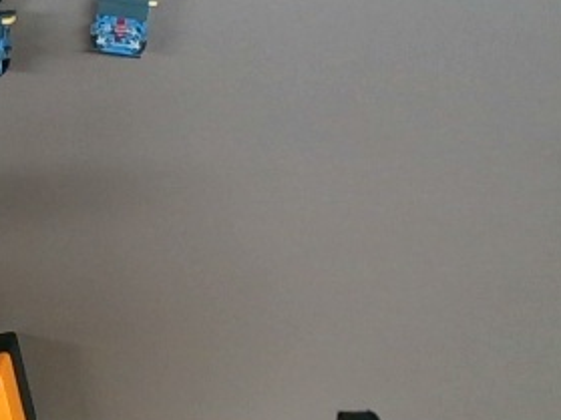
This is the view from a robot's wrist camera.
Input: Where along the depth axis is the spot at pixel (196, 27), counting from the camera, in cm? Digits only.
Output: 52
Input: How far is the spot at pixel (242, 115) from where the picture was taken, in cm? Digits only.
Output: 54
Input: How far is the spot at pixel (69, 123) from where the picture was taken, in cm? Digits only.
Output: 52
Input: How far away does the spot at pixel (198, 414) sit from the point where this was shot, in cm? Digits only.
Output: 62
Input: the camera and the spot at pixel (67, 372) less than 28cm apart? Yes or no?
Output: no
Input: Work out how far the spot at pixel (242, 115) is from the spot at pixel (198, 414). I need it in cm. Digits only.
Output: 24
